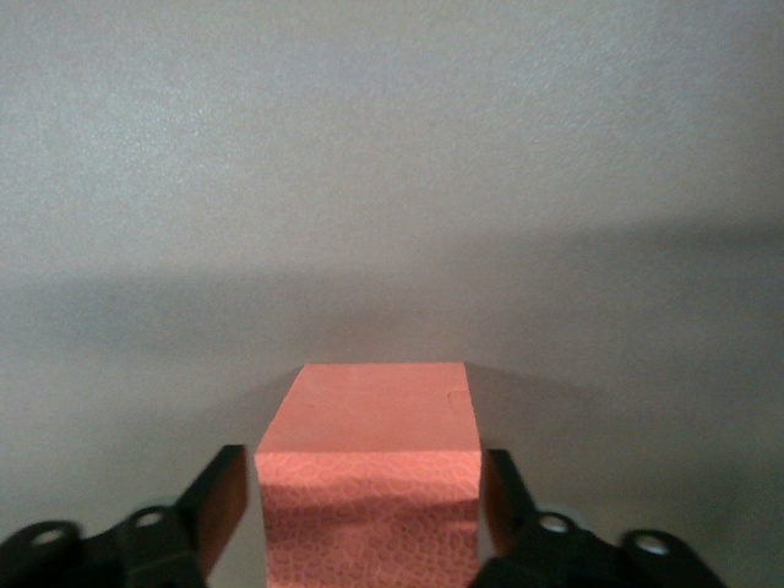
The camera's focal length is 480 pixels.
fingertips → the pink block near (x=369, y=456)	0.052 meters.
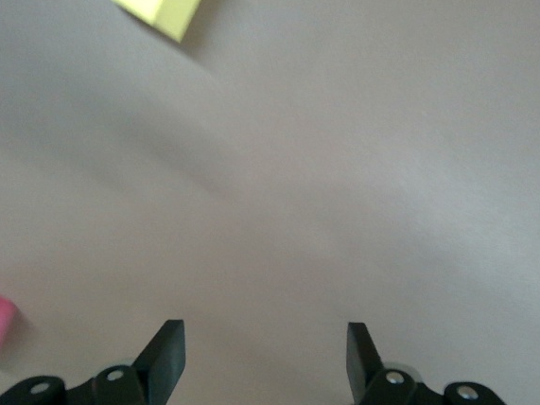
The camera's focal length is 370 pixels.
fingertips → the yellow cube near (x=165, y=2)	0.218 meters.
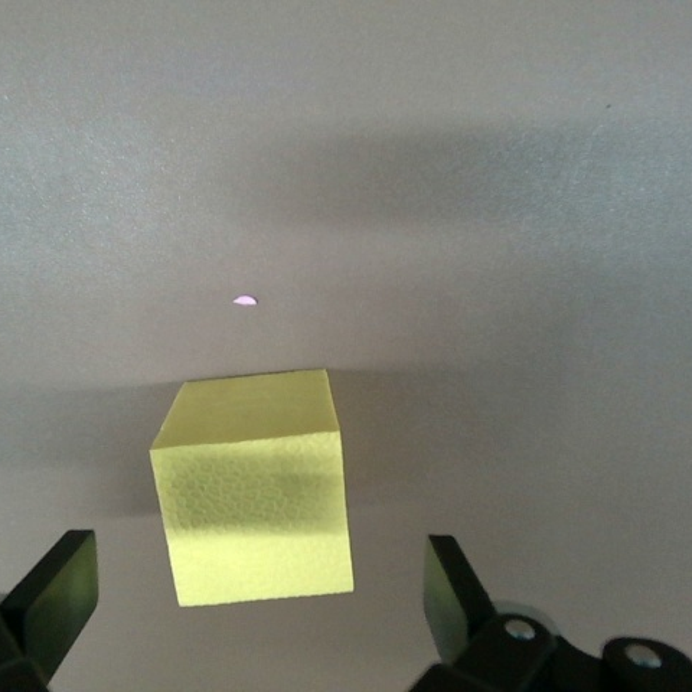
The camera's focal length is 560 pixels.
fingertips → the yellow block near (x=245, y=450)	0.034 meters.
